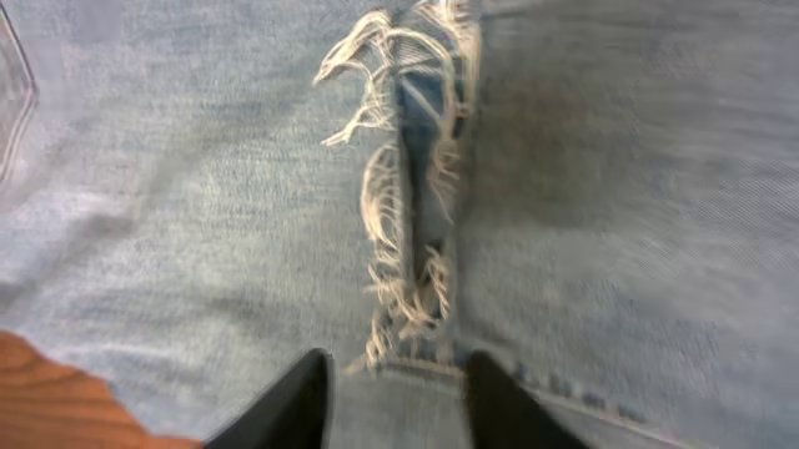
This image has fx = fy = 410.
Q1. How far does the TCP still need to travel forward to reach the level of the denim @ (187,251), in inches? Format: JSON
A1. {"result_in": 3.7}

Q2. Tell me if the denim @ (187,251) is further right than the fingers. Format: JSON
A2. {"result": false}

